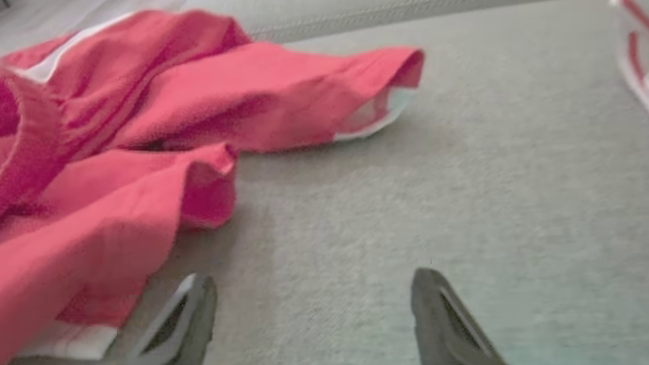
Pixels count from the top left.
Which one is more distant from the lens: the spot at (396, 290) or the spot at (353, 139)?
the spot at (353, 139)
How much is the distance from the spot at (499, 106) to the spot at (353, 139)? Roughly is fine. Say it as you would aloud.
three inches
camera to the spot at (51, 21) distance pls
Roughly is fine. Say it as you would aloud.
eighty-seven inches
